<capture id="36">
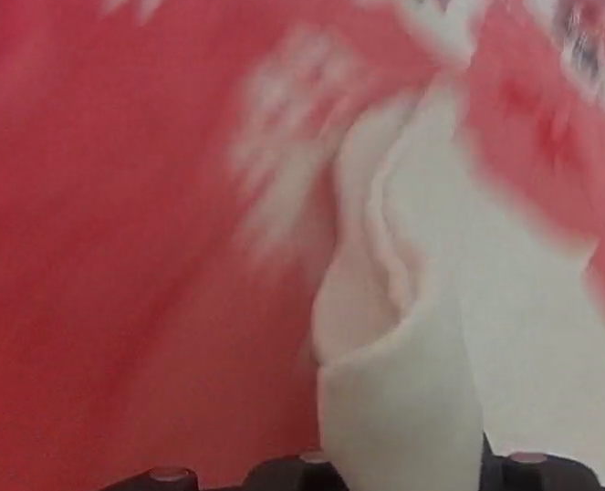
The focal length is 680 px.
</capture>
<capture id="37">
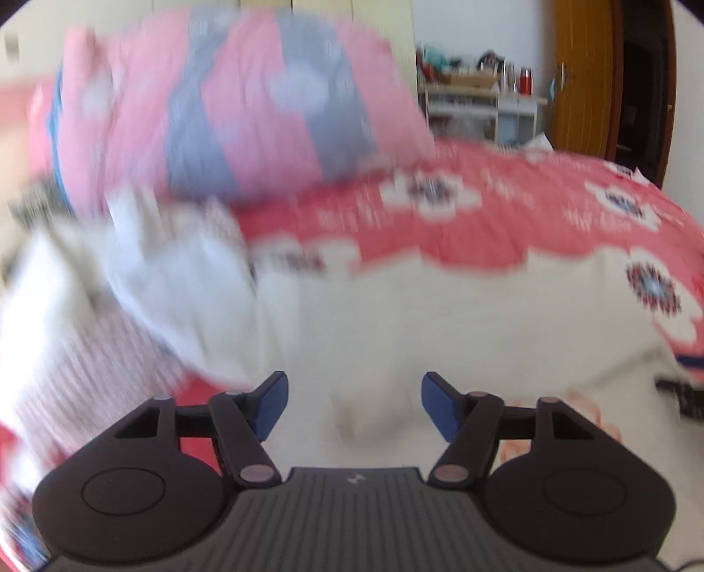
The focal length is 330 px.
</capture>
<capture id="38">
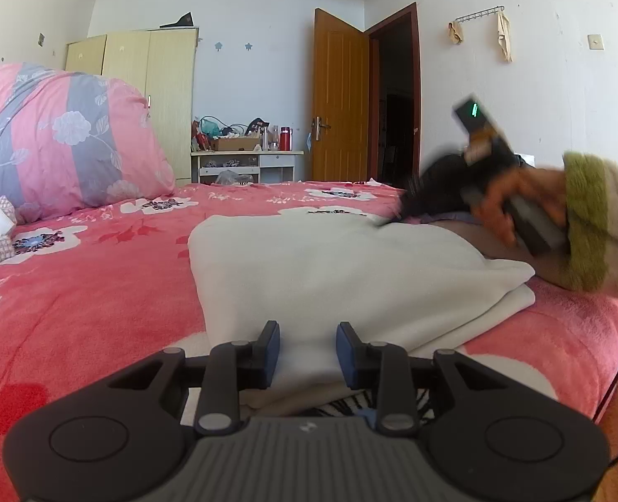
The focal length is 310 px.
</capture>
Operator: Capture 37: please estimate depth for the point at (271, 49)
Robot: 50.1 cm
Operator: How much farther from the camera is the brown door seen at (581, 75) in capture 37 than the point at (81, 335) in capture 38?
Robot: 124.2 cm
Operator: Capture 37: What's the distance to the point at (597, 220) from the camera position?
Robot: 55.1 cm
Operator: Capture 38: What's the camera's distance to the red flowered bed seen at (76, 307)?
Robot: 20.5 cm
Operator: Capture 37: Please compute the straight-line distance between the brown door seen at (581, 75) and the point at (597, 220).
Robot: 189.4 cm
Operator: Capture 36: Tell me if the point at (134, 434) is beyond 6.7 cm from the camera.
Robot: yep
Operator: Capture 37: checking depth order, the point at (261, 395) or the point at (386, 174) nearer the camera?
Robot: the point at (261, 395)
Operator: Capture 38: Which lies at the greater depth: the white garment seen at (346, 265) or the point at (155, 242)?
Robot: the point at (155, 242)
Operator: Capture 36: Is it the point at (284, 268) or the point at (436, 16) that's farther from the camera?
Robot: the point at (436, 16)
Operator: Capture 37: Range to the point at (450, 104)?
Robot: 171.8 cm
